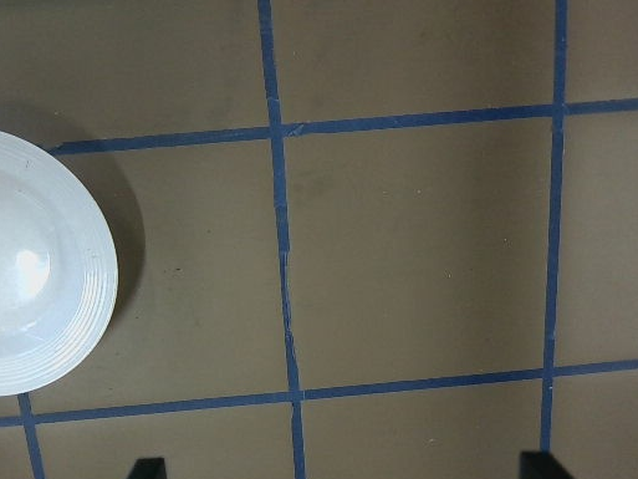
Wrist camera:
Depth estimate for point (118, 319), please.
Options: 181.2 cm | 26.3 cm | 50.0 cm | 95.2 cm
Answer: 50.0 cm
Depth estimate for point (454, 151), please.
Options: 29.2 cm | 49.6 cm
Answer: 49.6 cm
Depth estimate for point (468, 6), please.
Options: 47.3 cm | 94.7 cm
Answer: 47.3 cm
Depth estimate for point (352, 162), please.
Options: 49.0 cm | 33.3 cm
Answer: 49.0 cm
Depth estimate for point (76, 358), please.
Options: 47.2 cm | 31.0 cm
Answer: 47.2 cm
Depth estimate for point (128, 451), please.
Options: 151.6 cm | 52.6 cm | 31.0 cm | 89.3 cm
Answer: 52.6 cm
